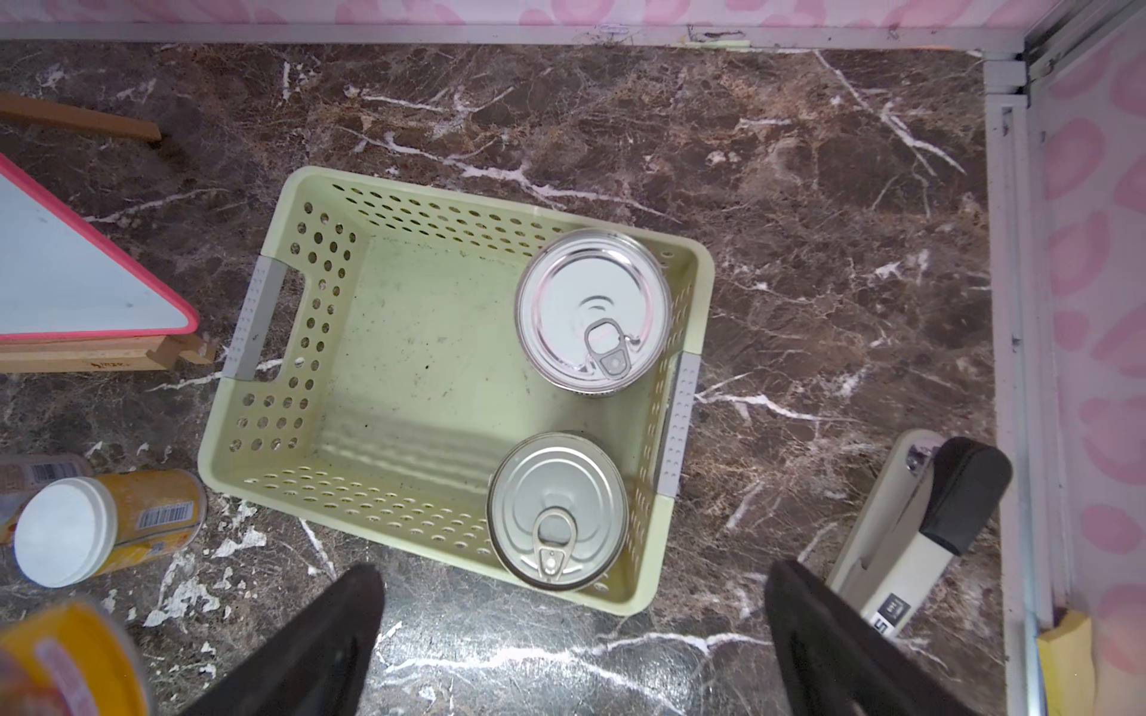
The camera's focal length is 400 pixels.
checking depth order, the pale green basket or the stapler nearer the camera?
A) the stapler
B) the pale green basket
Answer:
A)
Whats the length of the pale green basket
A) 0.031 metres
B) 0.301 metres
C) 0.066 metres
D) 0.141 metres
Answer:
B)
